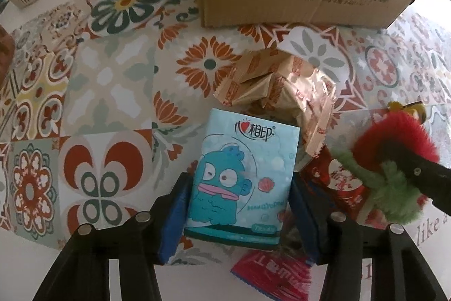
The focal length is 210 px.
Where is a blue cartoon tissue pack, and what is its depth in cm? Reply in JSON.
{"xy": [245, 168], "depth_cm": 10.5}
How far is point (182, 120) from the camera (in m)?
0.149
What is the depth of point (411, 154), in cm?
9.5
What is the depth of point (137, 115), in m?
0.146
